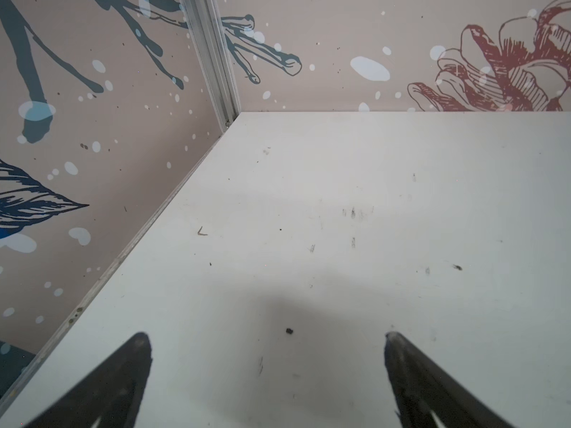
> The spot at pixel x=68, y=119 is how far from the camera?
I'd estimate 24.8 centimetres.
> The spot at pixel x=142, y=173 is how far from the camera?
I'd estimate 34.5 centimetres.
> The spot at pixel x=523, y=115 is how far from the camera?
I'd estimate 34.1 centimetres.
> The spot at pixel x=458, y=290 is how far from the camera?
I'd estimate 20.2 centimetres.
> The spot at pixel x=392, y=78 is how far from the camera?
I'd estimate 39.6 centimetres.
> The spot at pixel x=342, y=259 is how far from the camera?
I'd estimate 23.2 centimetres.
